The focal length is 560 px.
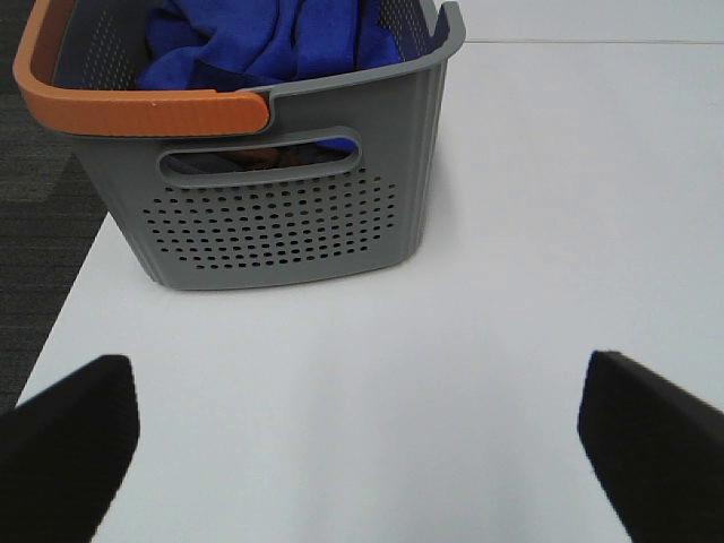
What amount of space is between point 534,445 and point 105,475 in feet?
1.029

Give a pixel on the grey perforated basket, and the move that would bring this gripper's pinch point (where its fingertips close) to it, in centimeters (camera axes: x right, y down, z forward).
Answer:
[282, 216], offset (-5.3, -5.2, 25.8)

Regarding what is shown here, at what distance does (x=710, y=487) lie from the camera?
0.270ft

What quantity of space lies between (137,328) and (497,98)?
43.5cm

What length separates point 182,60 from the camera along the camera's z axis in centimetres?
49.2

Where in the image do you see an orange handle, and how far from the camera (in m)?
(137,109), 0.293 m

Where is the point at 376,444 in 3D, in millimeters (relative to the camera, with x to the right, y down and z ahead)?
(11, 129, 366)

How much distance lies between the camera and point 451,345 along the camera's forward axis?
0.413m

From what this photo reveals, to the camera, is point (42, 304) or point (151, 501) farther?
point (42, 304)

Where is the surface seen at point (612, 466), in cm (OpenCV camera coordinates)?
(4.9, 4.3, 11.0)

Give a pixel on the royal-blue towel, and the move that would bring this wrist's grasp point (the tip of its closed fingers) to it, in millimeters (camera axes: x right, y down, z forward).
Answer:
(277, 41), offset (-76, -222, 399)

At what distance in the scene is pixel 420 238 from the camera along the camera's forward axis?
463 mm

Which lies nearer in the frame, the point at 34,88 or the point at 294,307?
the point at 34,88

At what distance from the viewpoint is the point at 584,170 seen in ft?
1.757

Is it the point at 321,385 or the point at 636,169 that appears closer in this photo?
the point at 321,385

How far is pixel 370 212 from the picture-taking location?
0.393 metres

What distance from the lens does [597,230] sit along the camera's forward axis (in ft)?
1.586

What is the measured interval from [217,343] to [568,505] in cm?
25.9

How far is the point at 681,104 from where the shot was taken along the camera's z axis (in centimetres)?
59.9

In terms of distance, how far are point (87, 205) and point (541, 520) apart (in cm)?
152.5
